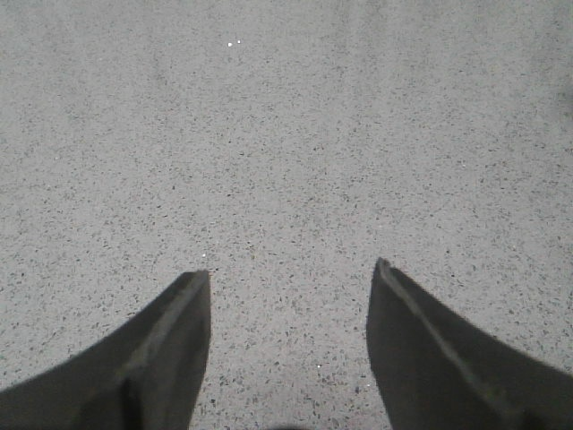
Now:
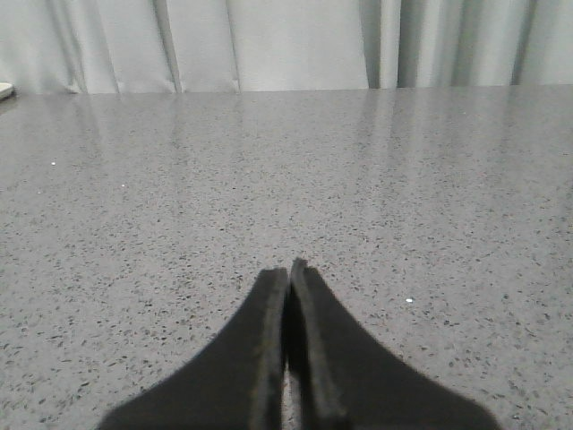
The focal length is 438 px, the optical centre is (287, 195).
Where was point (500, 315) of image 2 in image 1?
[441, 269]
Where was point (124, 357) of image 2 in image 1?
hidden
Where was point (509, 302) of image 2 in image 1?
[450, 256]
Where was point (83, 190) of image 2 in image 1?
[95, 152]
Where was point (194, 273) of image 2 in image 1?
[216, 246]
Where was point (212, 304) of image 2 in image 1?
[236, 275]
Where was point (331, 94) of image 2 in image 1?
out of view
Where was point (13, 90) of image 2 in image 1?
out of view
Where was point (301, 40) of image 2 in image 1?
out of view
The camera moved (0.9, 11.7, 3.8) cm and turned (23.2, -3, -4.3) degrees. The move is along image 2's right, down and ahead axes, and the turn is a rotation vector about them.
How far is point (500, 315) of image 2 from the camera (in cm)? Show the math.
Same point in image 1: (441, 269)
Lens distortion: small
Without the rotation = (441, 269) rotated by (-23.2, 3, 4.3) degrees = (484, 497)
Shift in y = 497 − 315 = 182 px
Pixels from centre = 497 − 195 = 302 px
Depth = (focal length × move down − pixels from centre × move ahead) ÷ shift = (438 × 11.7 − 302 × 3.8) ÷ 182 = (5124.6 − 1147.6) ÷ 182 = 3977 ÷ 182 = 21.9 cm
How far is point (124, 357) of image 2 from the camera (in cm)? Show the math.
Same point in image 1: hidden, so can't triangulate
Estimated depth ≈ 20.0 cm
